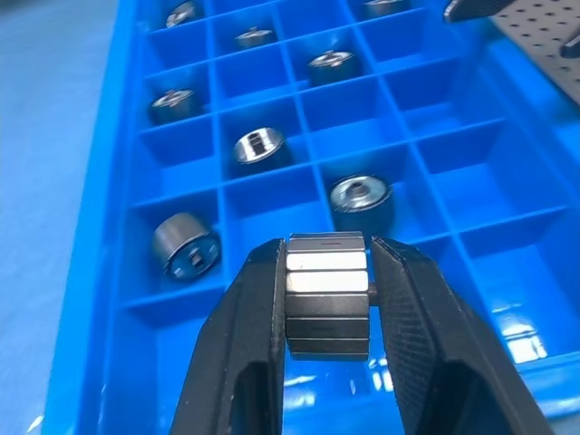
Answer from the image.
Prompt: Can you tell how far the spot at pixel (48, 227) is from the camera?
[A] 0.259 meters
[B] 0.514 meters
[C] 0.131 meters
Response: A

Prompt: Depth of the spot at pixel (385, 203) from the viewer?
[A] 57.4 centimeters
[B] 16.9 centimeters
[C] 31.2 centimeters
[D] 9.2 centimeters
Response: B

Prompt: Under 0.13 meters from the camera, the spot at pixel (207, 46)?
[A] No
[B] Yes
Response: A

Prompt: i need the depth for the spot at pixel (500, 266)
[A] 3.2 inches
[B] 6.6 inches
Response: B

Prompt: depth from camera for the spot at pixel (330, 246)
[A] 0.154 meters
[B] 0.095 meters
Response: B

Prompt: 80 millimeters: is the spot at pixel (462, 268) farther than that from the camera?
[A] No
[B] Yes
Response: B

